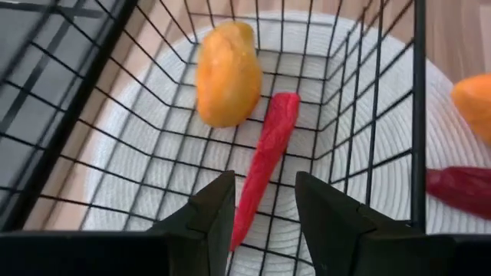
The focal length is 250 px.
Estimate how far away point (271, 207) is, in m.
0.209
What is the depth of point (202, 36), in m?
0.280
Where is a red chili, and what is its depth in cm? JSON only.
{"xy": [268, 153], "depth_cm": 21.1}
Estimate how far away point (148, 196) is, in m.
0.223
